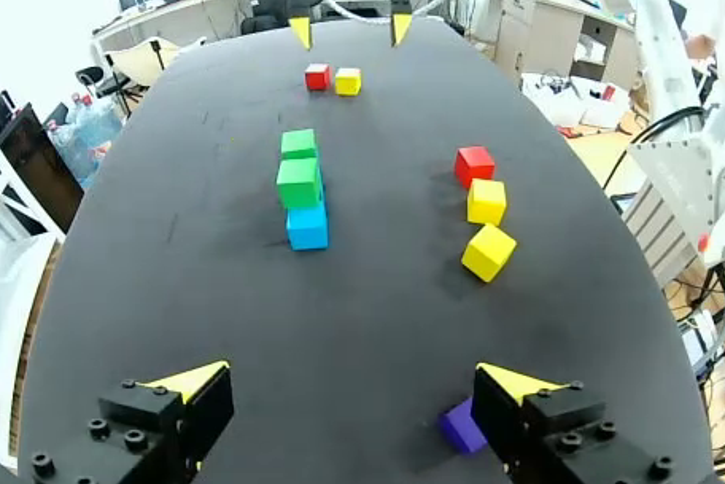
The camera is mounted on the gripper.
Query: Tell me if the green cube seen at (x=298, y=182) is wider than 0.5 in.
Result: yes
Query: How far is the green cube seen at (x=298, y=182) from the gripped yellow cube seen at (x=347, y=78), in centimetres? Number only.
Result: 25.6
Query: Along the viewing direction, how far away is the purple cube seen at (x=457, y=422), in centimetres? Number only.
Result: 17.3
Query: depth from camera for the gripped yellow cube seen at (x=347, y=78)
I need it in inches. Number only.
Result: 16.9
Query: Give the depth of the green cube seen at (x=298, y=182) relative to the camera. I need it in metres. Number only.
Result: 0.256
